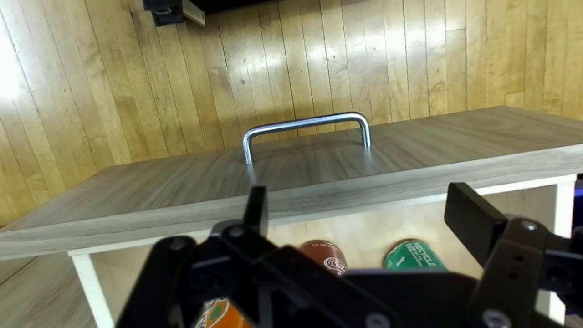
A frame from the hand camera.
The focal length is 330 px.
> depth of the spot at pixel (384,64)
97.7 centimetres or so.
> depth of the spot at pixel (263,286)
9.3 centimetres or so.
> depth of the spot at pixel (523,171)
21.5 centimetres or so.
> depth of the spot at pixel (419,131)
29.6 centimetres or so.
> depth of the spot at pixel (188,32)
94.0 centimetres or so.
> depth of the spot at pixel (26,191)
105.2 centimetres or so.
